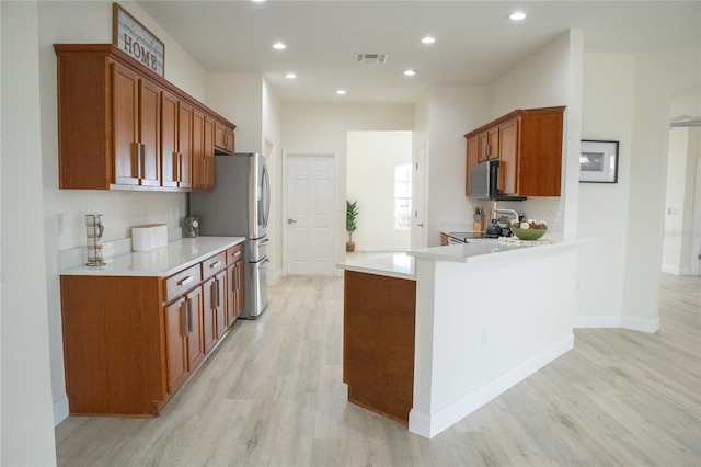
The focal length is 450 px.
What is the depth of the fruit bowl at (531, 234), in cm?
329.3
